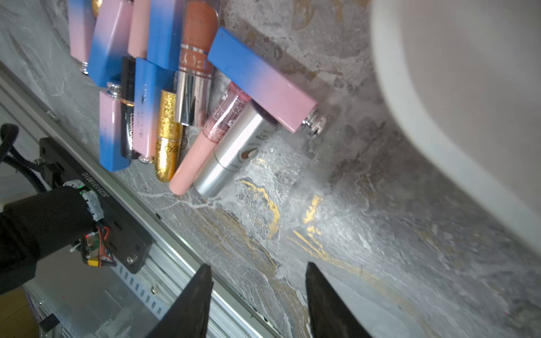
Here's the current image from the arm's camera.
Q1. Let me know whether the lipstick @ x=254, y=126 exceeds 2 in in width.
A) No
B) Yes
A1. A

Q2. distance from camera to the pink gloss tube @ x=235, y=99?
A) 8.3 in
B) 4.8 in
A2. B

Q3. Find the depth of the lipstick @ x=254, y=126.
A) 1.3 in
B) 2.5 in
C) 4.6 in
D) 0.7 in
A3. C

